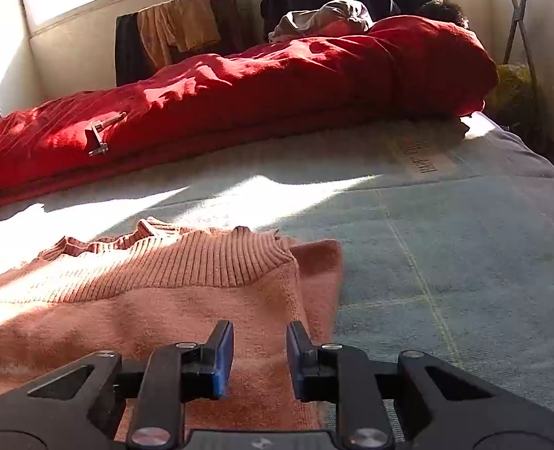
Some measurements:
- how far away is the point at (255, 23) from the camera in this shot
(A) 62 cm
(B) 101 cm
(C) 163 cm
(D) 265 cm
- C
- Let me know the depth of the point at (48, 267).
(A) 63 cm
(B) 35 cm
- B
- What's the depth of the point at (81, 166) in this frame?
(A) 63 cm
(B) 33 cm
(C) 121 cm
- A
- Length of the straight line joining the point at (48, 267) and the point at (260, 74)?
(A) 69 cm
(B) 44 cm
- B
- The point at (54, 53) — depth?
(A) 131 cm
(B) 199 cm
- B
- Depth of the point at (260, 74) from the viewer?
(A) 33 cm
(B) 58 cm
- B
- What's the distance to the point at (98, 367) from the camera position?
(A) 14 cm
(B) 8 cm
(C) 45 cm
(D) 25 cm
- B
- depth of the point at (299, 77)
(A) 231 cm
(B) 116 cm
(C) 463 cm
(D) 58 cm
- D
